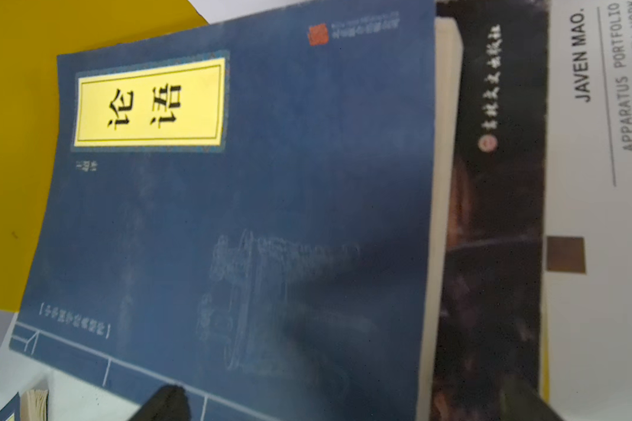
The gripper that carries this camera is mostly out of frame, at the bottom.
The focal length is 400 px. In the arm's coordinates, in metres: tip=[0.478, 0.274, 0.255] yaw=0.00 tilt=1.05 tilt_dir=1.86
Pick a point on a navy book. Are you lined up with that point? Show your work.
Navy book: pixel (239, 261)
Spot straight below the gripper: (356, 403)
Offset right in the image ≈ -0.038 m
Offset up in the image ≈ 0.039 m
Image right, in the arm's axes = (cos(yaw), sin(yaw)) = (cos(0.00), sin(0.00)) = (1.000, 0.000)
Image up, in the arm's axes = (-sin(yaw), cos(yaw)) = (0.000, 1.000)
Move = offset right · image right + offset up · image up = -0.038 · (1.000, 0.000) + 0.039 · (0.000, 1.000) = (-0.038, 0.039) m
Goal = tip + move = (0.478, 0.274) + (-0.038, 0.039) = (0.440, 0.313) m
Length of the move = √((-0.038)² + 0.039²) = 0.054 m
Lined up (within 0.02 m)? 0.054 ≥ 0.02, so no
